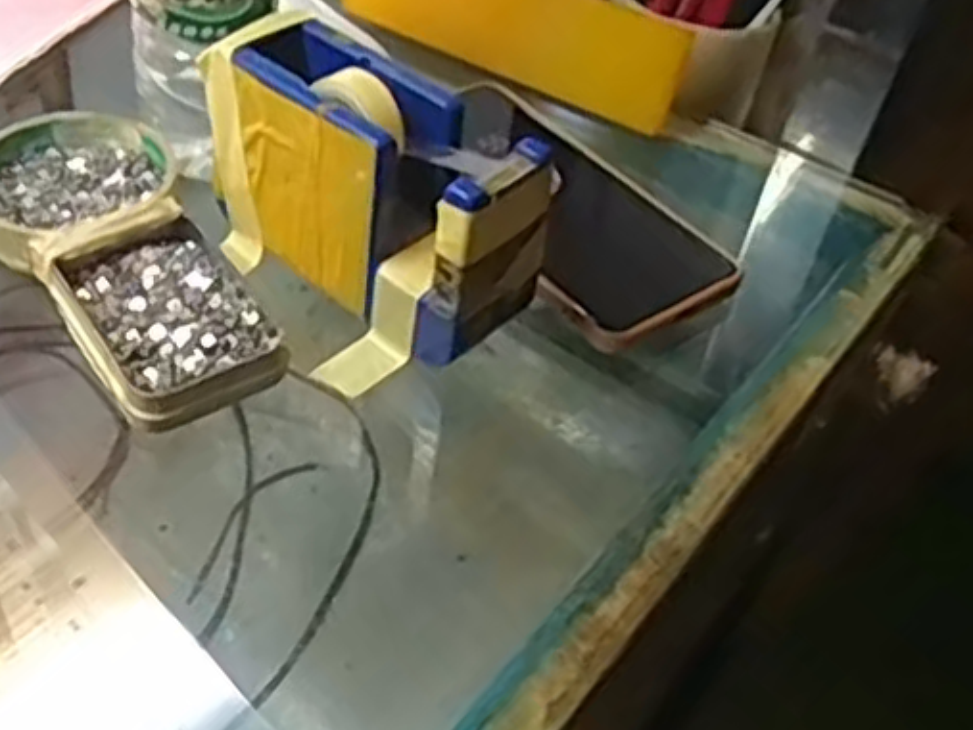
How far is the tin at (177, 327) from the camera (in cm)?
40.5
